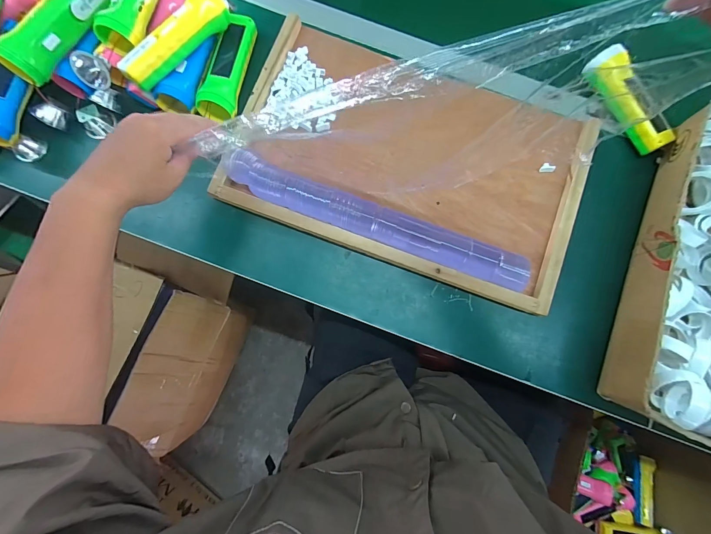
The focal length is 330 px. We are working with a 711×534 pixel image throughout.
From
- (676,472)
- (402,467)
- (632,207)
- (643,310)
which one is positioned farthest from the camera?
(676,472)

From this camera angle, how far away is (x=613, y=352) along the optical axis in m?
0.421

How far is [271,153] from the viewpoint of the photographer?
0.454 metres

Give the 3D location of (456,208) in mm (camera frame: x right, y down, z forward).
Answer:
(143, -82, 462)

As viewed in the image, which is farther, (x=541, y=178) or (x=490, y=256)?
(x=541, y=178)

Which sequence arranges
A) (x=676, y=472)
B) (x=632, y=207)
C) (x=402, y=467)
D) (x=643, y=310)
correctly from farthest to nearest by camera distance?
(x=676, y=472)
(x=632, y=207)
(x=643, y=310)
(x=402, y=467)

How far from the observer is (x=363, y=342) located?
49.4 cm

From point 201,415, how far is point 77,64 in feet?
2.755

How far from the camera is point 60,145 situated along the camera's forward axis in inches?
18.07

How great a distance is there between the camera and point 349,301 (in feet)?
1.457

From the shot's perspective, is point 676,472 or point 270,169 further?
point 676,472

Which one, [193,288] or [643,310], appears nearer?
[643,310]

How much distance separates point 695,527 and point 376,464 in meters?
0.917

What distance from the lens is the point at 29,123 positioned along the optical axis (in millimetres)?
431

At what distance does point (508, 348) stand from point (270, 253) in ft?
1.147

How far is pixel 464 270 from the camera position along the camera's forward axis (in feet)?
1.369

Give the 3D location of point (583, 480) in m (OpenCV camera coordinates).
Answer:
(0.547, 0.513, 0.785)

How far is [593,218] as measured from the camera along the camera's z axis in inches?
18.05

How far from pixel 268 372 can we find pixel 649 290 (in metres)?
1.024

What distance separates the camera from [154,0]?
43.3 cm

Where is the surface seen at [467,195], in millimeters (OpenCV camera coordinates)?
(159, -101, 465)

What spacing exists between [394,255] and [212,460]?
3.331 ft

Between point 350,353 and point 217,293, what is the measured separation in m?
0.491
